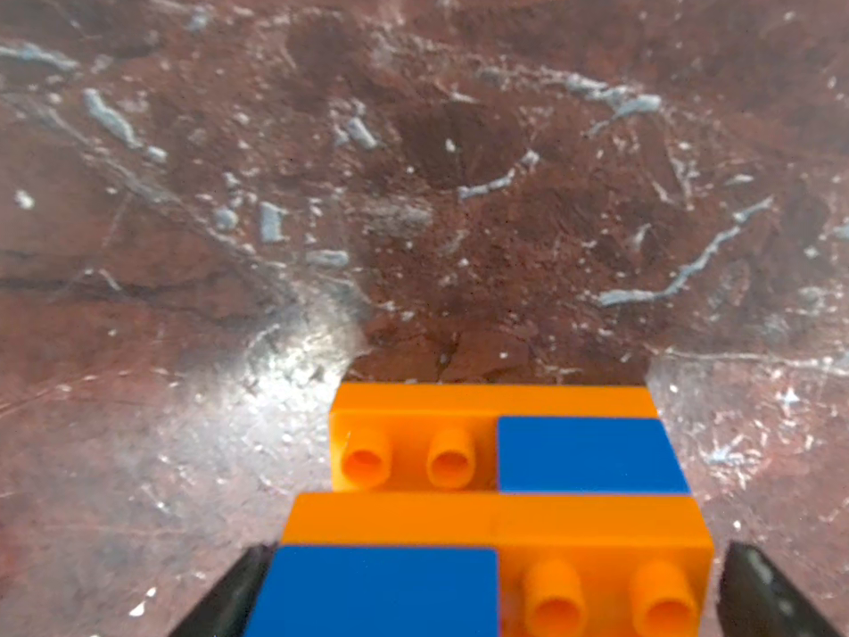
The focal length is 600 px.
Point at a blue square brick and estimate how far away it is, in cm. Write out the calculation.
Position in the image: (366, 618)
Edge pixels: (250, 619), (498, 619)
Span in the image = 498 - 250 = 248 px
Actual span: about 3.1 cm
Distance from the camera = focal length * actual span / span in the image = 600 * 3.1 / 248 = 7.5 cm
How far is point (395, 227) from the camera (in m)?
0.113
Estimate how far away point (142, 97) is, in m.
0.105
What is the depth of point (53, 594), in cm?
13.9
